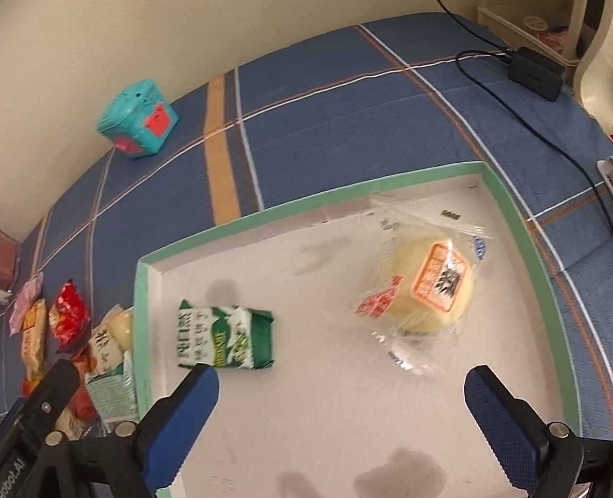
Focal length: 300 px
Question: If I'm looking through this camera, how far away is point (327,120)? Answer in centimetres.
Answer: 26.9

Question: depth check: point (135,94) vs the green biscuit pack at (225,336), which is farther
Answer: point (135,94)

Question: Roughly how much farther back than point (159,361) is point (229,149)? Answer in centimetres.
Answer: 7.4

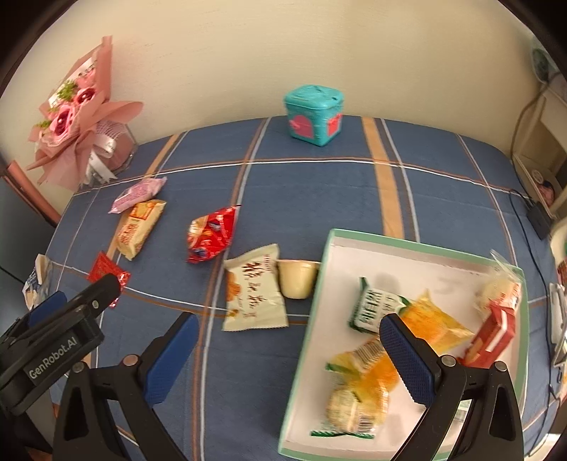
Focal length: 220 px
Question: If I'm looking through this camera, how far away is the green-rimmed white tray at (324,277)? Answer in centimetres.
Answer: 20.7

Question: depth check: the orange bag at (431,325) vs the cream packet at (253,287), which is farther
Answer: cream packet

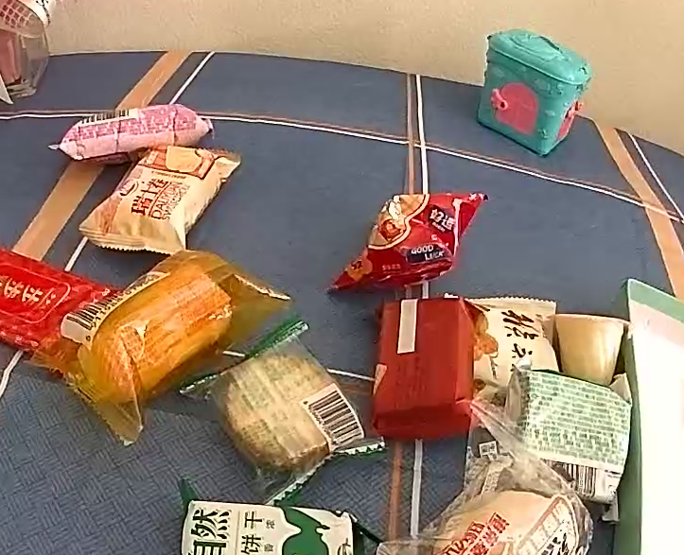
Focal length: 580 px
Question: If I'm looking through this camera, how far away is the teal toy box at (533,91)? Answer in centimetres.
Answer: 44.5

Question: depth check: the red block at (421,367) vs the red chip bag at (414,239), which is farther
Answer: red chip bag

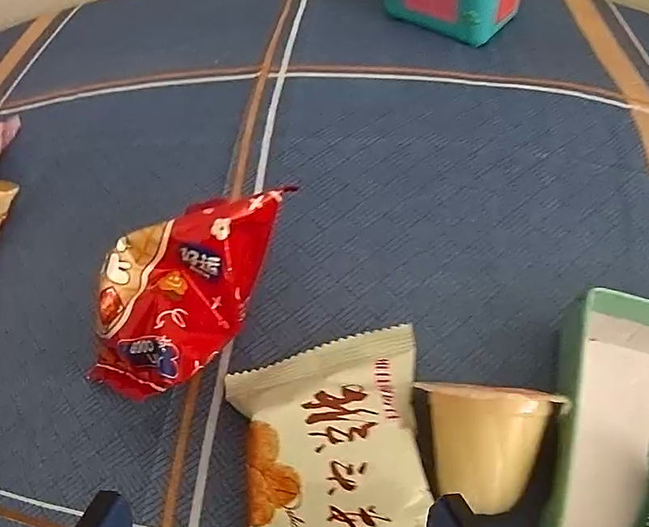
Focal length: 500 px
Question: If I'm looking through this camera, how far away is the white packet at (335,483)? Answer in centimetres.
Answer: 13.2

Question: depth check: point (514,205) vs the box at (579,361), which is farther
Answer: point (514,205)

